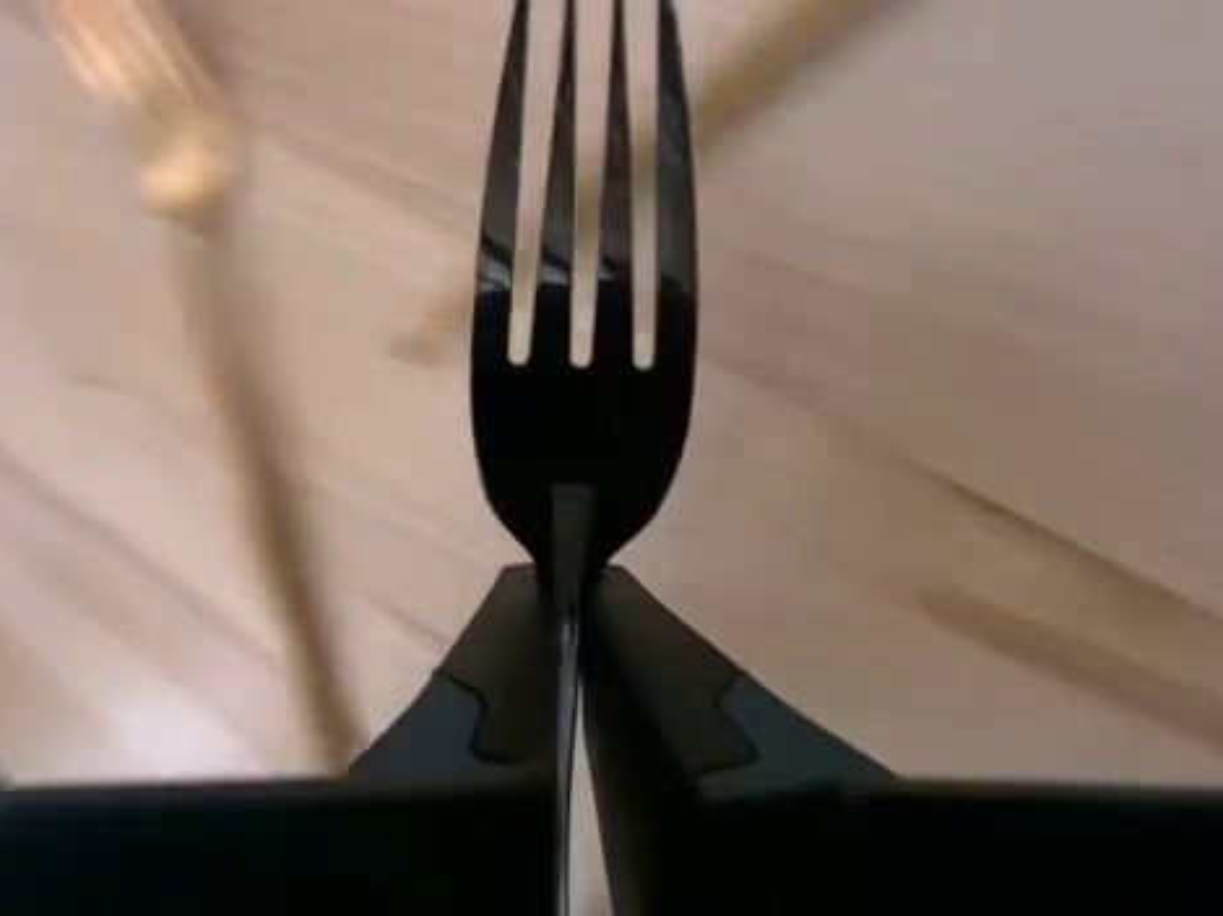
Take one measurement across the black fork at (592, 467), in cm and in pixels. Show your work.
Real span ≈ 2.3 cm
Opposite edges: (480, 467), (675, 467)
Span in the image = 675 - 480 = 195 px
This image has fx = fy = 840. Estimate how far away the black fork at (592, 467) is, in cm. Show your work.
Depth = focal length × real span / span in the image = 840 × 2.3 / 195 = 9.9 cm
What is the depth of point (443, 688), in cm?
7.1
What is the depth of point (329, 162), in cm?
15.5
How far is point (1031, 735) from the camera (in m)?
0.116
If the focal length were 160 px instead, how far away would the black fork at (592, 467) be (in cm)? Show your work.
Depth = focal length × real span / span in the image = 160 × 2.3 / 195 = 1.9 cm
